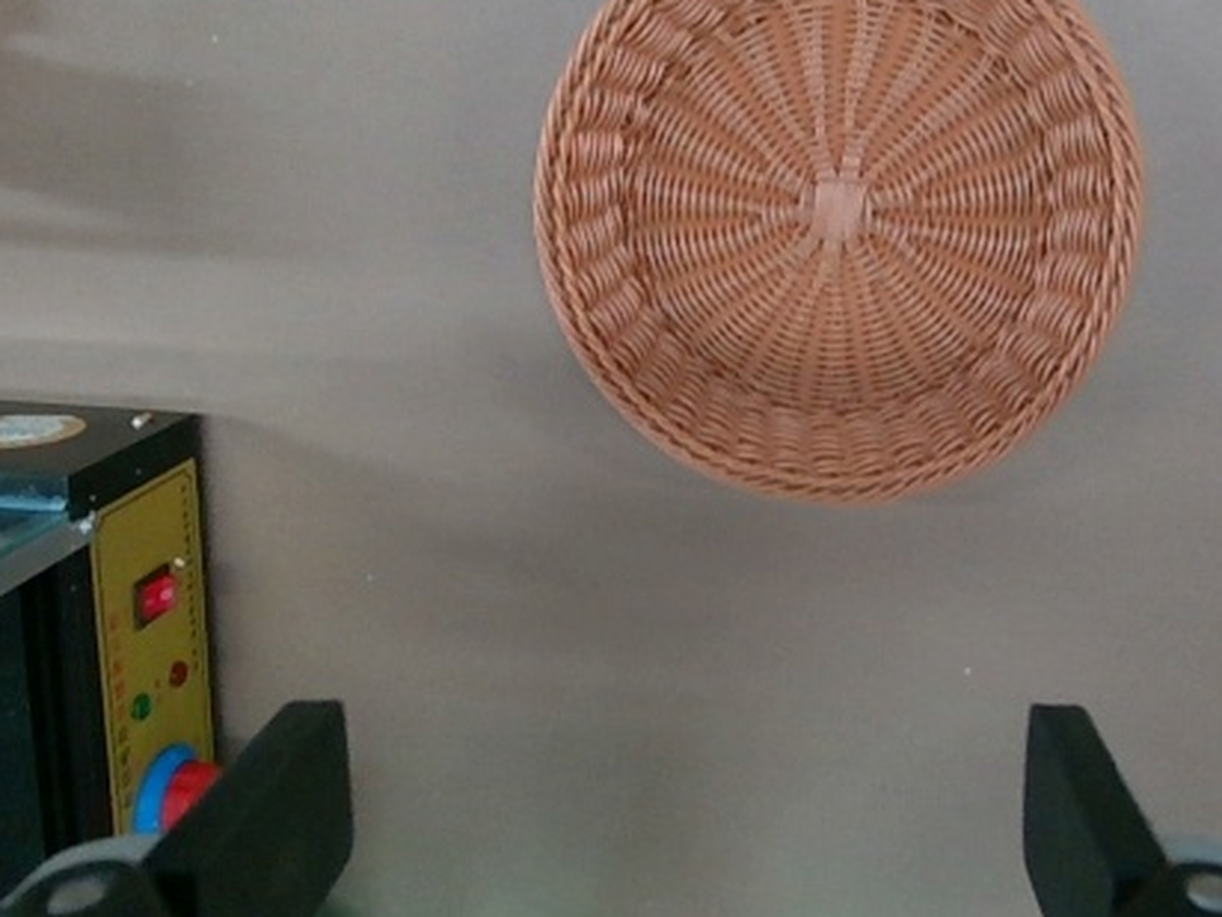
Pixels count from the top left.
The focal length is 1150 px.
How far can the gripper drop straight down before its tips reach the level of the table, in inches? about 18.4 inches
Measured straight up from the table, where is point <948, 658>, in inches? about 0.0 inches
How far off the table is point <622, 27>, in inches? about 1.9 inches
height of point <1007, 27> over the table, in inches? about 1.2 inches
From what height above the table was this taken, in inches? about 24.2 inches
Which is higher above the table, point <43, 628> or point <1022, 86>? point <43, 628>
